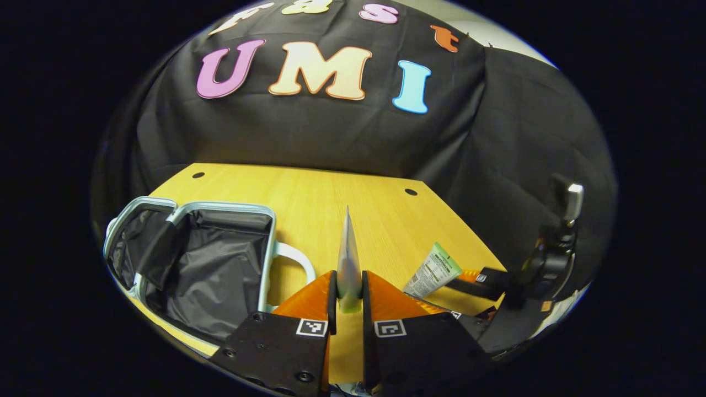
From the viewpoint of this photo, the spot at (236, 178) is 511mm away.
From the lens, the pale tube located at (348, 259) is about 112mm away.
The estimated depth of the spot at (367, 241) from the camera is 377mm.
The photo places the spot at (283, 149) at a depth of 598mm.
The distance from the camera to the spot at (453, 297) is 266mm.
